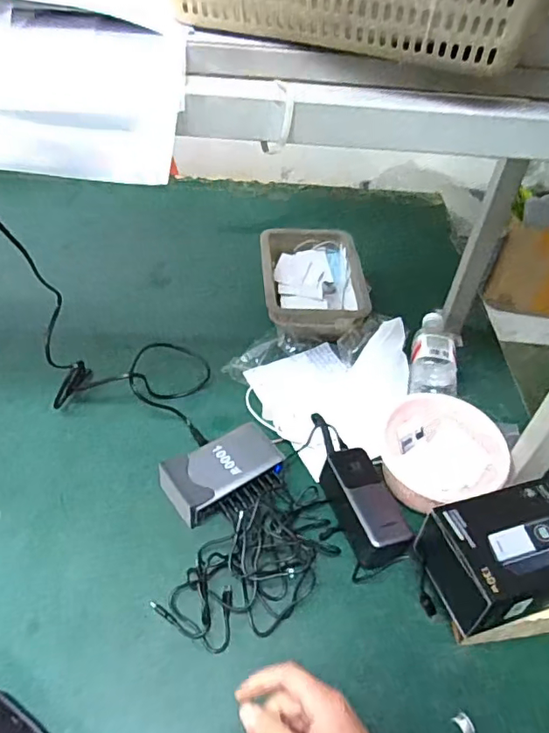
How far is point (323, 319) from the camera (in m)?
0.84
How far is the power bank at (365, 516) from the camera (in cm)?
62.8
